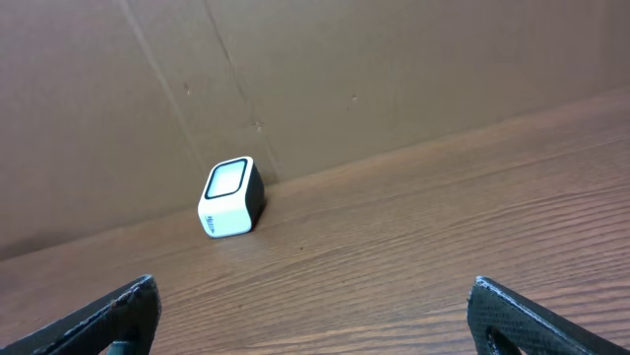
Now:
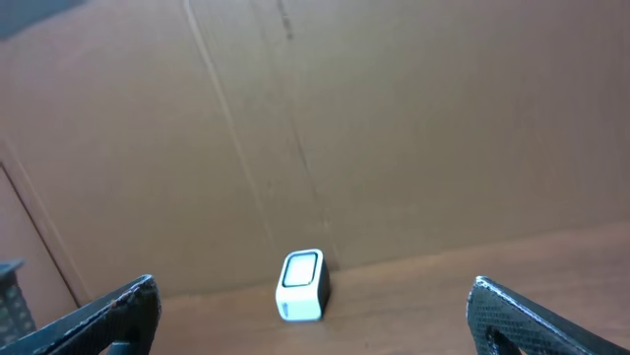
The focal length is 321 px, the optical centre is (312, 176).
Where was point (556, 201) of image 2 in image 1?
[512, 83]
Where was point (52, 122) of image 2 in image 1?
out of view
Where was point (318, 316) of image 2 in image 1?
[249, 227]
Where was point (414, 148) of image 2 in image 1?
[355, 24]
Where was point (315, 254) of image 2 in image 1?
[244, 161]
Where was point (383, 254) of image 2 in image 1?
[326, 161]
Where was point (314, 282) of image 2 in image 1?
[241, 190]
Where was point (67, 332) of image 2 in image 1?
on the gripper
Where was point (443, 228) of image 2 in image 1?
[391, 124]
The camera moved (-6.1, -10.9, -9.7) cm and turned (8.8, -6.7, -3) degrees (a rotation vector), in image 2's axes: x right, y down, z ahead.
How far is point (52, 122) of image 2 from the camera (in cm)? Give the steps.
In image 1: out of view, so can't triangulate
Depth ≈ 82.9 cm
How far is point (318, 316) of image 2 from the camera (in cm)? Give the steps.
In image 1: (249, 227)
Lens distortion: small
With the camera's turn undone = (249, 227) rotated by (-8.8, 6.7, 3) degrees = (282, 275)
Parallax in y = 275 − 316 = -41 px
Pixels from centre = 275 − 176 = 99 px
Depth = (focal length × move down − pixels from centre × move ahead) ÷ parallax = (321 × (-10.9) − 99 × (-9.7)) ÷ (-41) = (-3498.9 − (-960.3)) ÷ (-41) = -2538.6 ÷ (-41) = 61.9 cm
